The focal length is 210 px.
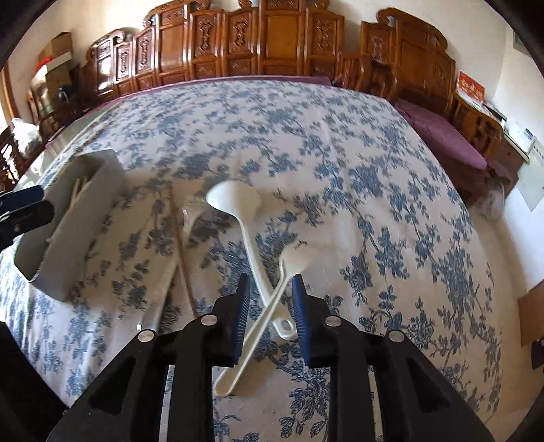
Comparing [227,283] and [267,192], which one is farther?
[267,192]

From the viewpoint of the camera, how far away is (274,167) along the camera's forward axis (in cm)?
25.9

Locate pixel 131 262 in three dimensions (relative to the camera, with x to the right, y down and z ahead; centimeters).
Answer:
(-14.0, 3.3, 17.5)

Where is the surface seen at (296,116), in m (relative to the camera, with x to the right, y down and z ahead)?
(0.049, -0.217, 0.357)

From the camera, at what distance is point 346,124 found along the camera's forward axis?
346 mm

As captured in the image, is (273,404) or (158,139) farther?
(158,139)

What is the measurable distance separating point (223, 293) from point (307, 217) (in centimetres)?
11.0

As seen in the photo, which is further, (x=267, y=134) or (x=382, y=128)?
(x=382, y=128)

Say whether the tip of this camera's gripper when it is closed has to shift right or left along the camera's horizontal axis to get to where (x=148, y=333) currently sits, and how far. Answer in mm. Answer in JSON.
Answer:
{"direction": "left", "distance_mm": 48}

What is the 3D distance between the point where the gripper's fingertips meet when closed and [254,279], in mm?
45

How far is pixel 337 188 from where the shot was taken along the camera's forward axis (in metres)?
0.235

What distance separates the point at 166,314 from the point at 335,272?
15.0cm

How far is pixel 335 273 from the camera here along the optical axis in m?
0.175

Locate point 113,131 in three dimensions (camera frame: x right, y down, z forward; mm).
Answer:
(-397, -247, 372)

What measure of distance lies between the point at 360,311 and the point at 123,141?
486 millimetres

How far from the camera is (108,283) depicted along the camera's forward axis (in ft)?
0.526

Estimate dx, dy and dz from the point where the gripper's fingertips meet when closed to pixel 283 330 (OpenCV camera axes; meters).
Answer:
(0.008, 0.037, 0.010)

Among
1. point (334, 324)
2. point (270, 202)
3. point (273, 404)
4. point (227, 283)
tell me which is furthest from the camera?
point (270, 202)

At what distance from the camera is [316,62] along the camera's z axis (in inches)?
35.10

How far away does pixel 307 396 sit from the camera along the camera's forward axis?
0.375 feet

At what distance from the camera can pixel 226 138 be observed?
11.86 inches

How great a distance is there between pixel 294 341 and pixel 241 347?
0.274ft

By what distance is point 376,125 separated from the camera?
35.9cm

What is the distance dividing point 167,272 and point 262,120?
30.0 cm

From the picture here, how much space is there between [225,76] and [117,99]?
86.5 cm

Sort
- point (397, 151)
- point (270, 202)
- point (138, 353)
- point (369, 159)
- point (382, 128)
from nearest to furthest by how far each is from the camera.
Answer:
point (138, 353)
point (270, 202)
point (369, 159)
point (397, 151)
point (382, 128)

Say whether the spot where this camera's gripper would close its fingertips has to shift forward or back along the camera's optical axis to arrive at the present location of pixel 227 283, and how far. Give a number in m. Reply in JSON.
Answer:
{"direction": "forward", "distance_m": 0.039}
